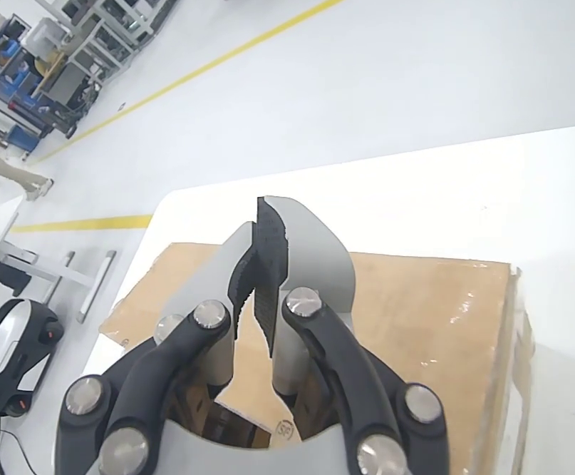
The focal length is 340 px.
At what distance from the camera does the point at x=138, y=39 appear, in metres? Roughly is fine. roughly 4.55 metres
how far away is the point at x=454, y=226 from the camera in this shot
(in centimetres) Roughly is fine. roughly 37 centimetres
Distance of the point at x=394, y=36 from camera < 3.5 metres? yes
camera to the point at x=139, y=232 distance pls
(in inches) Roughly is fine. roughly 84 inches
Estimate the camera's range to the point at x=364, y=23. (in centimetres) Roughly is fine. roughly 172 centimetres
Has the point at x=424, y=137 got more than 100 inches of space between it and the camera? no
